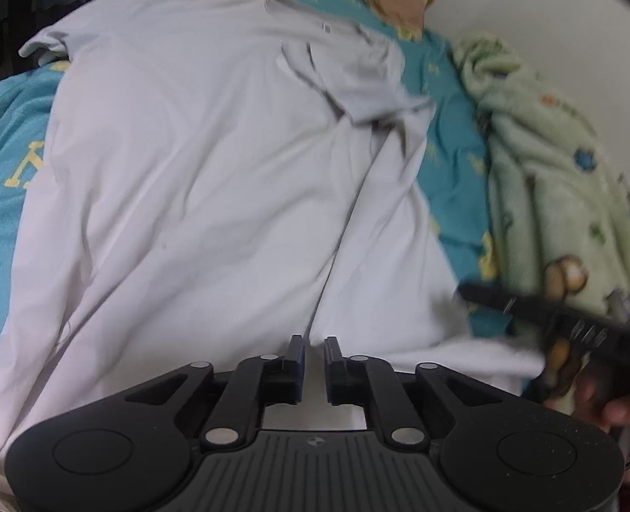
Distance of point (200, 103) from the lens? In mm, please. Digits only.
224
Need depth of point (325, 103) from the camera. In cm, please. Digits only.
29.7
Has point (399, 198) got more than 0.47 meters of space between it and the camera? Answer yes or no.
no
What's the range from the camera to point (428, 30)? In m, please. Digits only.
0.865
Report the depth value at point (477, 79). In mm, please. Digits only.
673
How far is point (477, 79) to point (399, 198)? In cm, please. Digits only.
69.8
